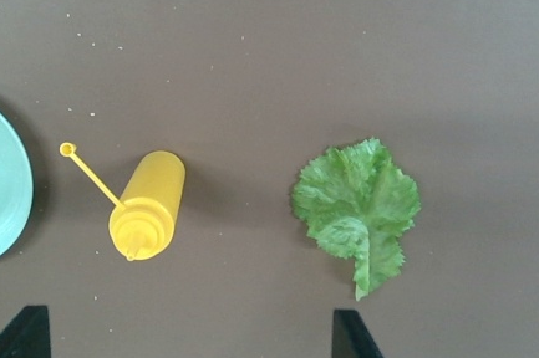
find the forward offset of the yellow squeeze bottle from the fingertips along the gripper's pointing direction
173 mm.
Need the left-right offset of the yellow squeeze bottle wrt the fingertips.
Left: 47 mm.
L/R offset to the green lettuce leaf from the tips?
Right: 142 mm.
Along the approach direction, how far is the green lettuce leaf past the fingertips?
314 mm.
